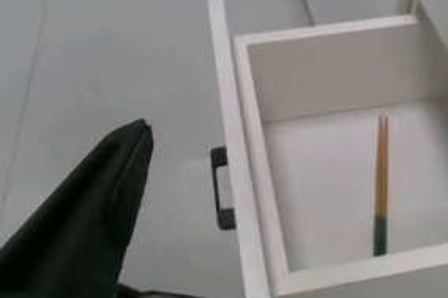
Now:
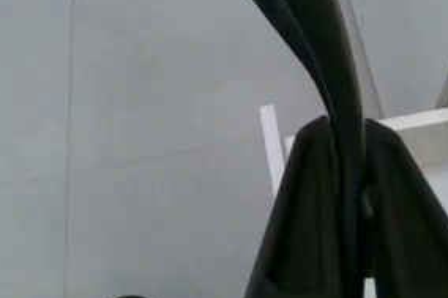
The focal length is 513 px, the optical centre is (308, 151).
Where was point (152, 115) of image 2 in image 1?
[105, 127]
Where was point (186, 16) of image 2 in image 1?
[152, 43]
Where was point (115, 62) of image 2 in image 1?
[75, 81]
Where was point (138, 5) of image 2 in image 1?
[105, 34]
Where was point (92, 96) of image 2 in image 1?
[44, 111]
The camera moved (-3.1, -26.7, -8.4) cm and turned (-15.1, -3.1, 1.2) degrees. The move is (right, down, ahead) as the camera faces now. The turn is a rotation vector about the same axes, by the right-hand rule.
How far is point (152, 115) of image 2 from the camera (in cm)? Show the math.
Match in image 1: (105, 127)
Lens distortion: small
Corrected for the turn = (105, 127) rotated by (15.1, 3.1, -1.2) degrees = (126, -7)
Disparity in y = -7 − 115 = -122 px
Pixels from centre = -7 − 151 = -158 px
Depth = (focal length × move down − pixels from centre × move ahead) / disparity = (513 × (-26.7) − (-158) × (-8.4)) / (-122) = (-13697.1 − 1327.2) / (-122) = -15024.3 / (-122) = 123.1 cm
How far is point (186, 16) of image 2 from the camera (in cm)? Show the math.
Match in image 1: (152, 43)
Lens distortion: small
Corrected for the turn = (152, 43) rotated by (15.1, 3.1, -1.2) degrees = (165, -104)
Disparity in y = -104 − 16 = -120 px
Pixels from centre = -104 − 151 = -255 px
Depth = (focal length × move down − pixels from centre × move ahead) / disparity = (513 × (-26.7) − (-255) × (-8.4)) / (-120) = (-13697.1 − 2142) / (-120) = -15839.1 / (-120) = 132.0 cm
